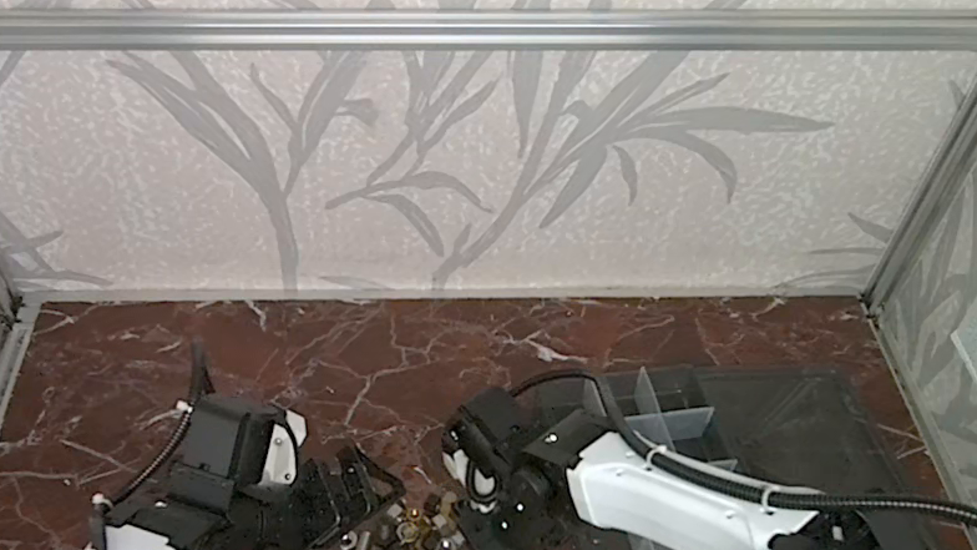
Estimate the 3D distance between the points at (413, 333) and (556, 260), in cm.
22.5
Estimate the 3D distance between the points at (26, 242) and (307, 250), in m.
0.37
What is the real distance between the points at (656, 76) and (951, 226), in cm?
43.4
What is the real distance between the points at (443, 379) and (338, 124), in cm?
33.5
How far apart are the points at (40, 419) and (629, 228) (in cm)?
78.5
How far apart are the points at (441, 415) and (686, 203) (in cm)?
42.1
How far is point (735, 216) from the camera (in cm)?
120.2
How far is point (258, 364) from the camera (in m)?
1.18
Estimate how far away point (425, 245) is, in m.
1.23
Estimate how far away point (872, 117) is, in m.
1.08
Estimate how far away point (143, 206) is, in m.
1.17
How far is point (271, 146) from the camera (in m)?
1.11
